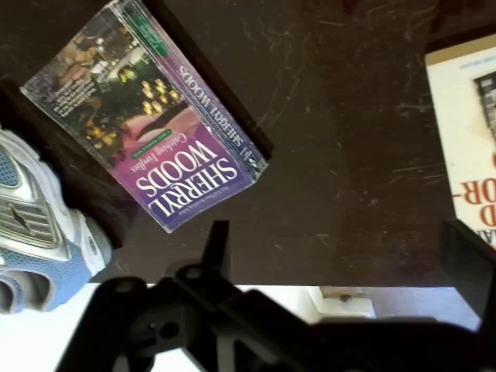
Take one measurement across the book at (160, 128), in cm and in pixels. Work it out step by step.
True size ≈ 16.7 cm
Endpoints: (73, 38), (228, 197)
Size in the image = √((228 - 73)² + (197 - 38)²) = 222 px
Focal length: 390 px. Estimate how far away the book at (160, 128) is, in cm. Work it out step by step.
Distance from the camera = focal length · true size / size in the image = 390 · 16.7 / 222 = 29.3 cm
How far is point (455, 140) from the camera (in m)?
0.266
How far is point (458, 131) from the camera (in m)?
0.261
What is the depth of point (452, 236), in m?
0.149
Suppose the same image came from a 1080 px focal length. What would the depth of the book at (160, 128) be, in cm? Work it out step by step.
Distance from the camera = focal length · true size / size in the image = 1080 · 16.7 / 222 = 81.2 cm
